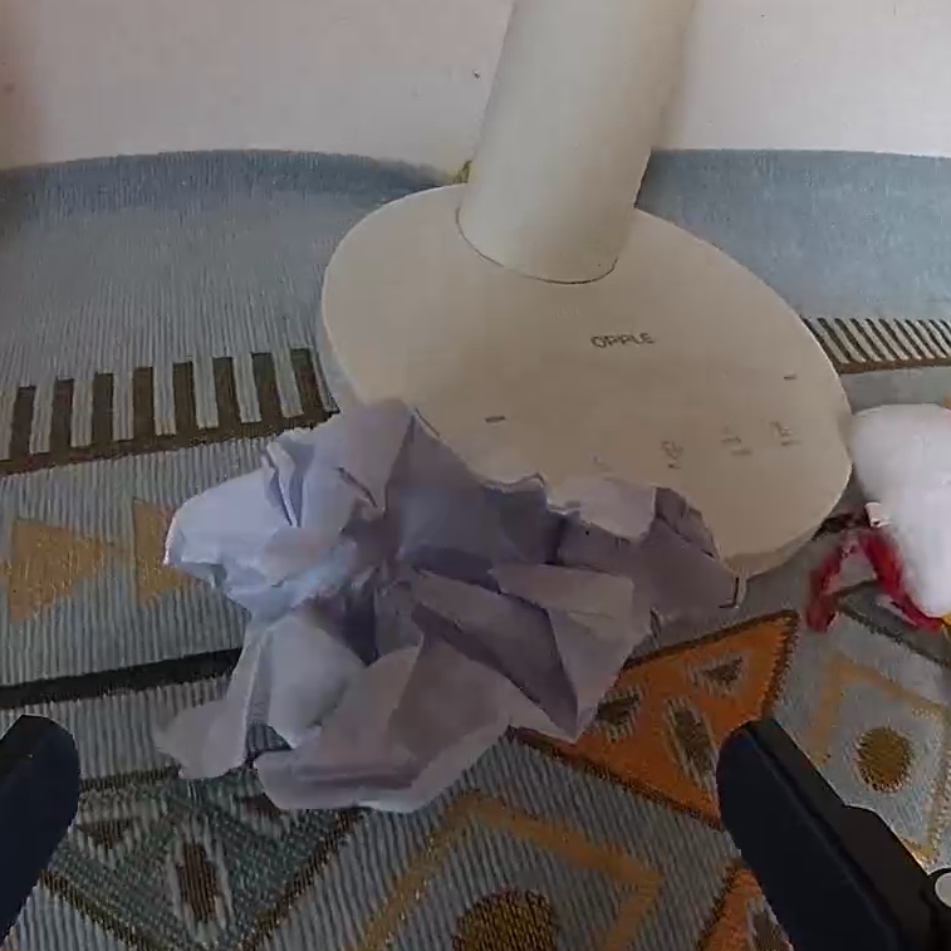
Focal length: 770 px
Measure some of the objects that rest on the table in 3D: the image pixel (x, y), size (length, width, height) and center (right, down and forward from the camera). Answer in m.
- crumpled white paper: [410, 609]; [0.091, 0.040, 0.063]; [-0.002, 0.026, 0.115] m

